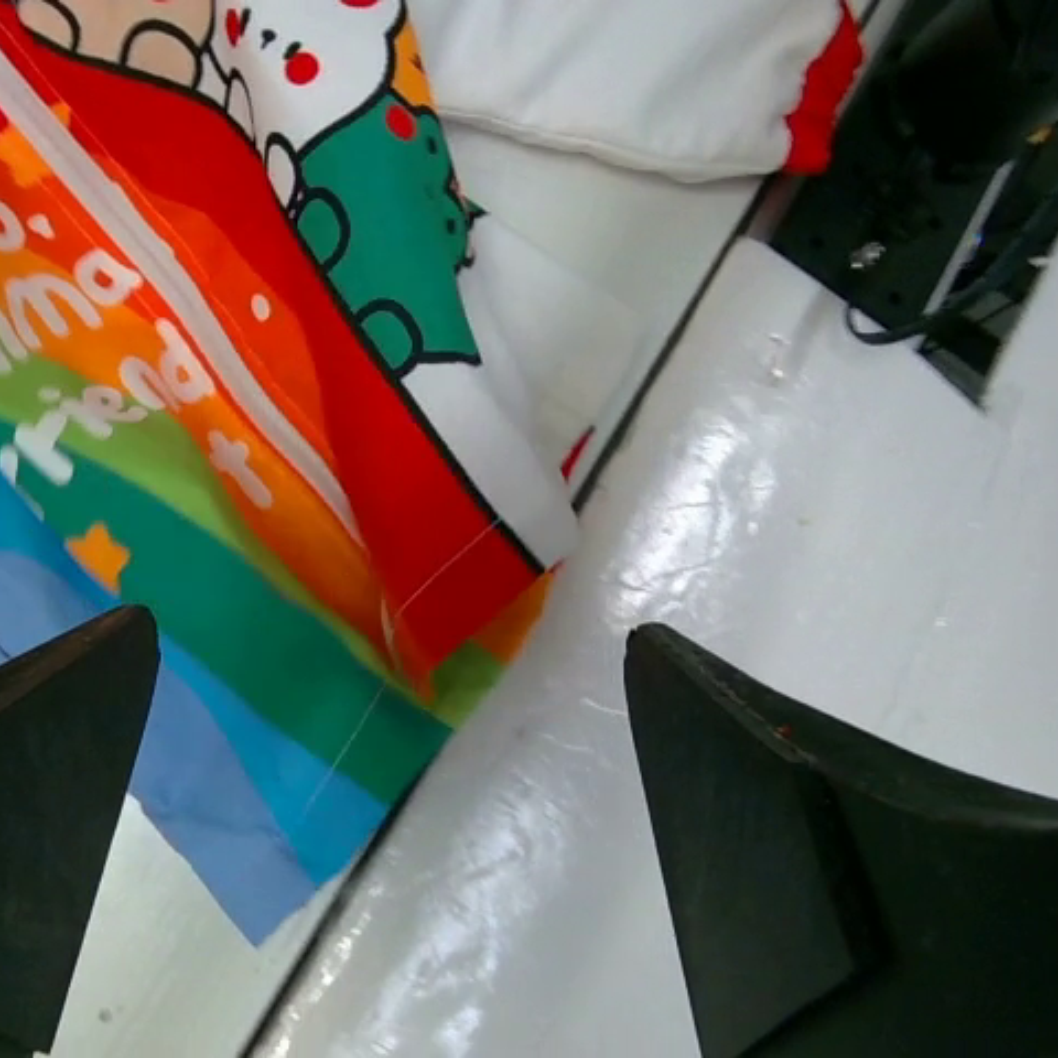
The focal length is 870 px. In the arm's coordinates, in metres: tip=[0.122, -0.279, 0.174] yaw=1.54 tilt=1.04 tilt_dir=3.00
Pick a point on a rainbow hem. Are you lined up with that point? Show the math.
Rainbow hem: at (322, 807)
Going straight down, the gripper lands at: (331, 650)
Gap right in the image ≈ -0.002 m
Gap up in the image ≈ -0.050 m
Image right, in the arm's axes = (cos(yaw), sin(yaw)) = (cos(1.54), sin(1.54)) = (0.031, 1.000)
Image up, in the arm's axes = (-sin(yaw), cos(yaw)) = (-1.000, 0.031)
Move = gap right * image right + gap up * image up = -0.002 * (0.031, 1.000) + (-0.050) * (-1.000, 0.031) = (0.050, -0.004) m
New position = tip + move = (0.122, -0.279) + (0.050, -0.004) = (0.172, -0.283) m
Length of the move = sqrt(0.050^2 + (-0.004)^2) = 0.050 m
Lined up (within 0.02 m)? 0.050 >= 0.02, so no
